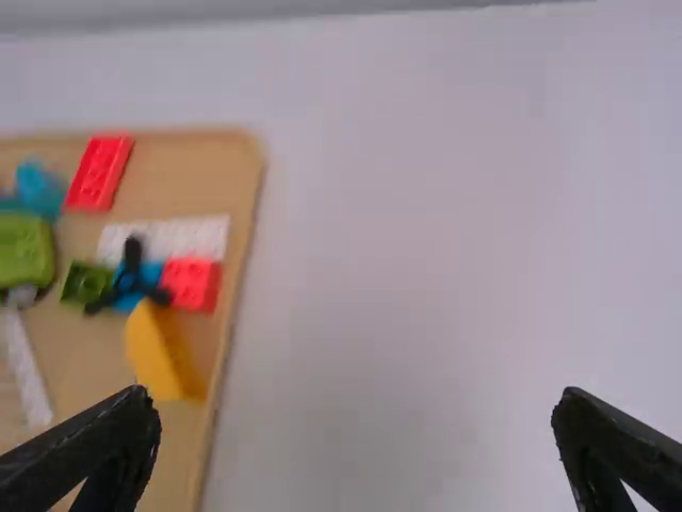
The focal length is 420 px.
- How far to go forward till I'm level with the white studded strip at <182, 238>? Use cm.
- ~18.6cm
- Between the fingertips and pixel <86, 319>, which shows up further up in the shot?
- pixel <86, 319>
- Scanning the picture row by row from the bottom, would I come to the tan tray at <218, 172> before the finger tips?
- no
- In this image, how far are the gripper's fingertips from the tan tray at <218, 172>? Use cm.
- ~25.1cm
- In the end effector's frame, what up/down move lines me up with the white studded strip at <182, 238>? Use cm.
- 3.7cm down
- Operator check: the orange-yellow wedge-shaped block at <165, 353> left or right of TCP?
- left
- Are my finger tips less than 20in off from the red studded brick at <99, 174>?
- yes
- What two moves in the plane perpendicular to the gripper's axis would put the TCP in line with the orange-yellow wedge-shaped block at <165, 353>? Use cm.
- 10.2cm to the left; 7.4cm down
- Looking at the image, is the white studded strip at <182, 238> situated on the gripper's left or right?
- left
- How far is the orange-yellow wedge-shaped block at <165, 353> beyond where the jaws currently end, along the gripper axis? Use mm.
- ~112mm
